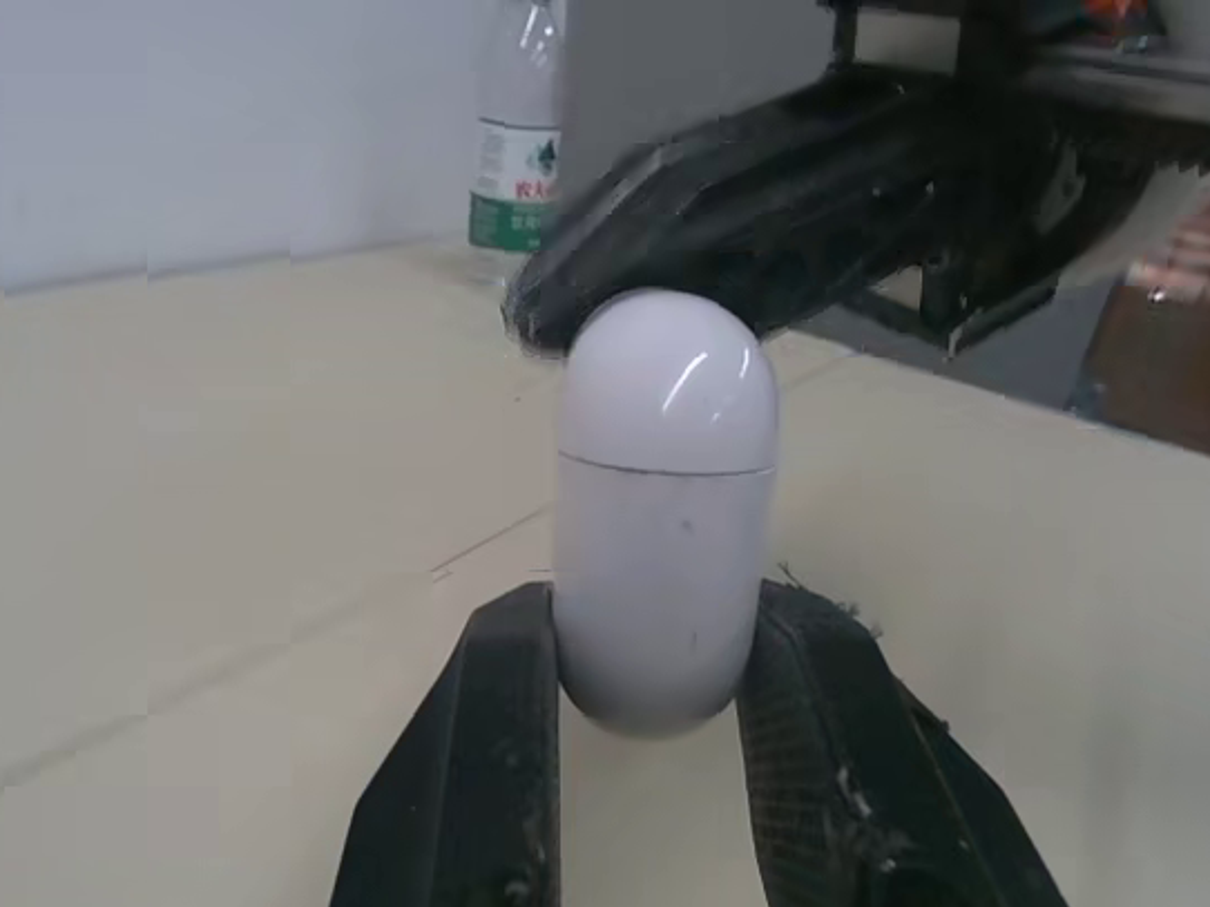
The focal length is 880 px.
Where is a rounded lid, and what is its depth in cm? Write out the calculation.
Position in the image: (668, 378)
Opposite edges: (565, 373), (776, 390)
Size in pixels = sqrt((776 - 565)**2 + (390 - 373)**2) = 212 px
Physical size ~ 2.0 cm
Depth = focal length * physical size / size in pixels = 880 * 2.0 / 212 = 8.3 cm
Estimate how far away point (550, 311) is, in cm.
10.1
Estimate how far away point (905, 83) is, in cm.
12.4
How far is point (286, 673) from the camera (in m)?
0.269
